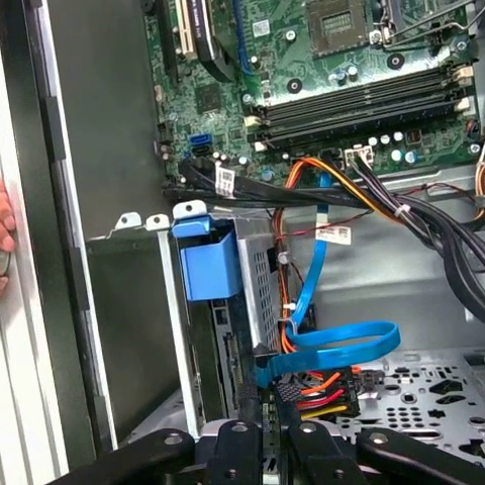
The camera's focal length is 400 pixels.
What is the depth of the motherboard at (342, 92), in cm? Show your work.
Real size ≈ 24.4 cm
Edge pixels: (155, 92), (474, 92)
Size in the image = 474 - 155 = 319 px
Distance from the camera = focal length · real size / size in the image = 400 · 24.4 / 319 = 30.6 cm
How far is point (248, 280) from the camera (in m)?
0.199
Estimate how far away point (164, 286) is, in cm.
32.6
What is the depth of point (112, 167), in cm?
26.5
